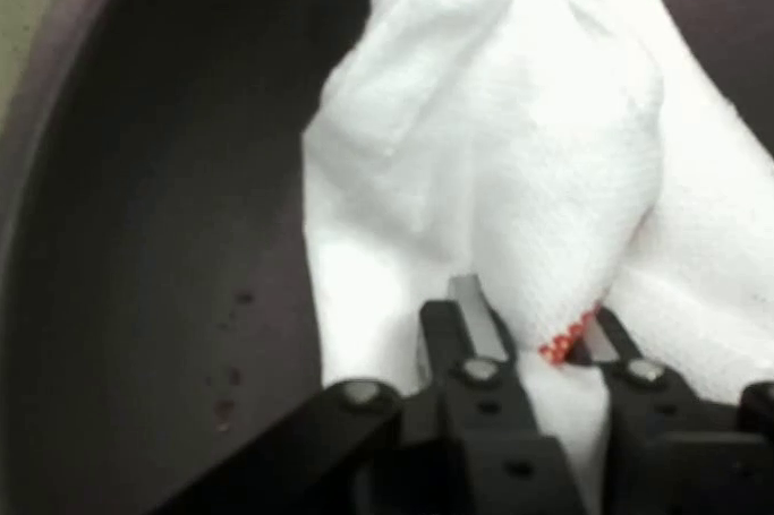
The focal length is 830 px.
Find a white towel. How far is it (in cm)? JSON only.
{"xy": [534, 154], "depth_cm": 13.9}
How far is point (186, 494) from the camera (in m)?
0.10
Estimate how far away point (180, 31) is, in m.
0.15
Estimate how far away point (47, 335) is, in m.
0.16
